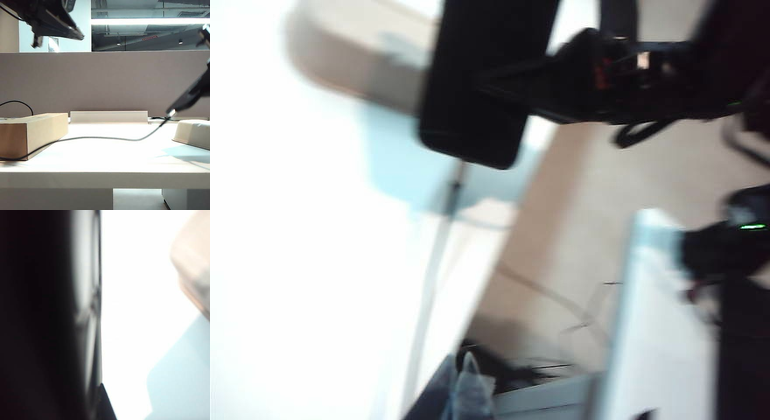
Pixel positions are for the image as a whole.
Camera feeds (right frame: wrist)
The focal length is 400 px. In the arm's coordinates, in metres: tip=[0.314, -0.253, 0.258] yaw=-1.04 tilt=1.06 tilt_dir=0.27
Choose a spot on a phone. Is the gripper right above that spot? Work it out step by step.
Phone: pixel (473, 87)
Where the gripper would land: (342, 405)
Offset right in the image ~ 0.033 m
Offset up in the image ~ 0.196 m
Image right, in the arm's axes = (cos(yaw), sin(yaw)) = (cos(-1.04), sin(-1.04)) = (0.506, -0.862)
Image up, in the arm's axes = (-sin(yaw), cos(yaw)) = (0.862, 0.506)
Move = offset right * image right + offset up * image up = 0.033 * (0.506, -0.862) + 0.196 * (0.862, 0.506) = (0.186, 0.071) m
New position = tip + move = (0.314, -0.253) + (0.186, 0.071) = (0.500, -0.182) m
Length of the move = sqrt(0.186**2 + 0.071**2) = 0.199 m
Lined up (within 0.02 m)? 0.199 >= 0.02, so no
